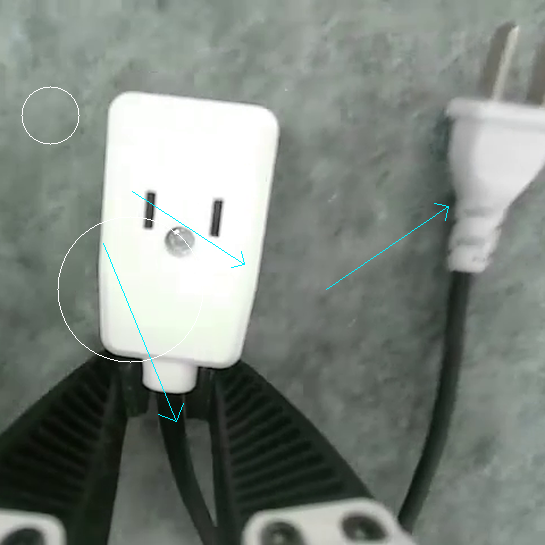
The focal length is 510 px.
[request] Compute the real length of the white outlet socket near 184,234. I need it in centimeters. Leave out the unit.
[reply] 6
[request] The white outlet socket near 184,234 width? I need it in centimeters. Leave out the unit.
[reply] 3
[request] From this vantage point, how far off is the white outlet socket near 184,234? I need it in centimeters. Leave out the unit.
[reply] 10
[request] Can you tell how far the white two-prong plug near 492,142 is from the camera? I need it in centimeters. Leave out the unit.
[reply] 11
